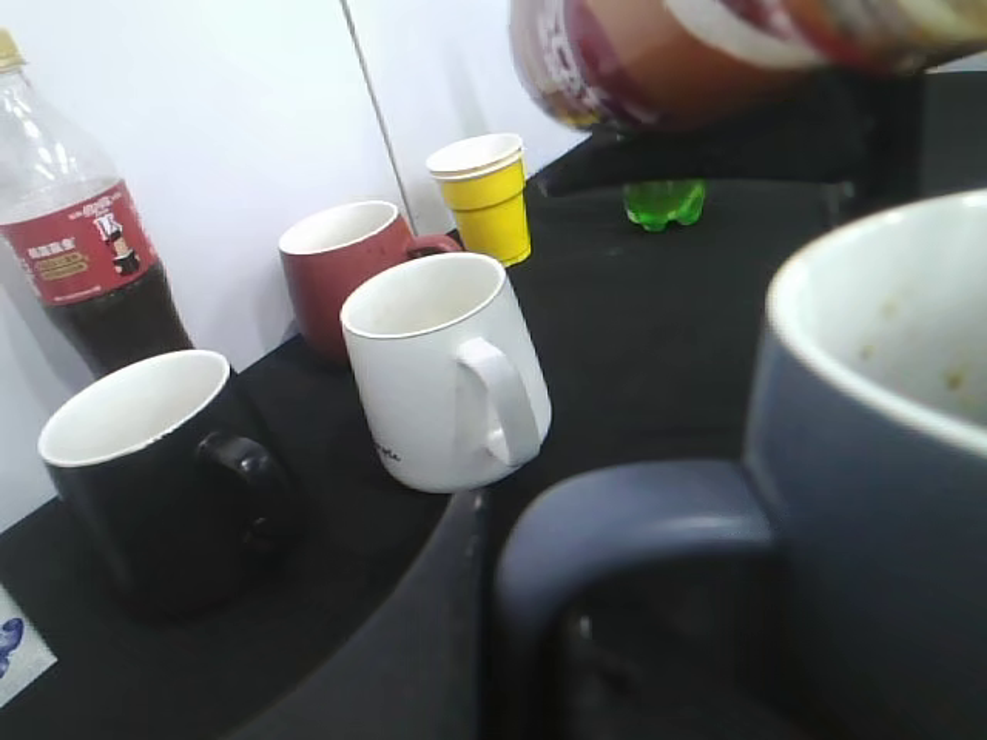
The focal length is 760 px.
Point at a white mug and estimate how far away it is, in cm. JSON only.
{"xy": [440, 370], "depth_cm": 32.8}
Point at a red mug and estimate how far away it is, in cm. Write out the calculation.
Position in the image: (347, 270)
Edges: (296, 317), (398, 212)
Size in pixels = sqrt((398 - 296)^2 + (317 - 212)^2) = 146 px
Actual size: about 9.4 cm
Depth = focal length * actual size / size in pixels = 760 * 9.4 / 146 = 48.9 cm
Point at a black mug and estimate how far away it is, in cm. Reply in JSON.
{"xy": [147, 470], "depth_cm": 29.9}
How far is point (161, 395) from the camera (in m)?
0.360
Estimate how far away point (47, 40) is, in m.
0.413
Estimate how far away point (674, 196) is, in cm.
54.6
